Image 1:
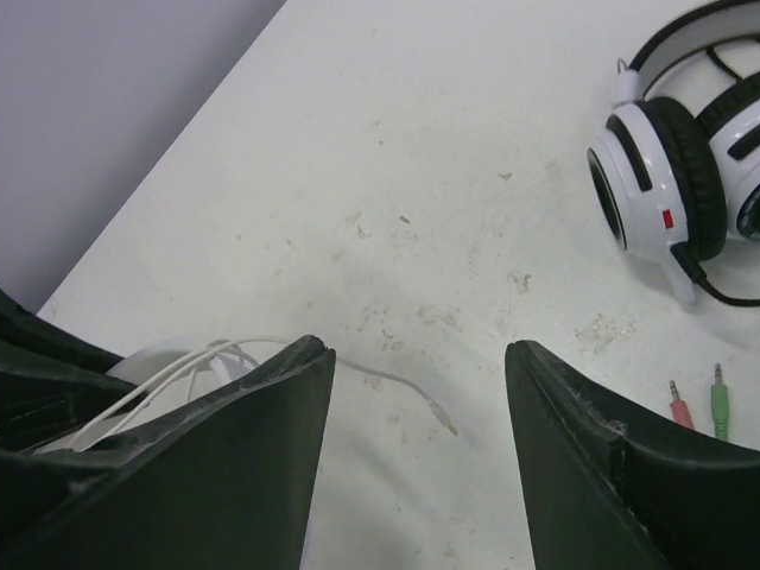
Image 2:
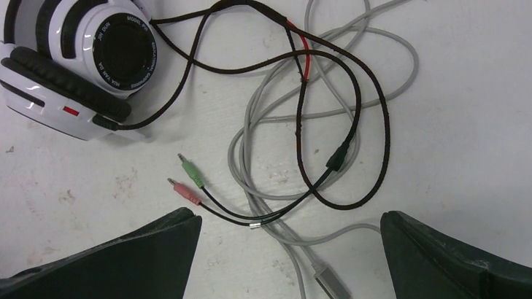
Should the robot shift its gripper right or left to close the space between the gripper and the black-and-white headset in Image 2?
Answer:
Left
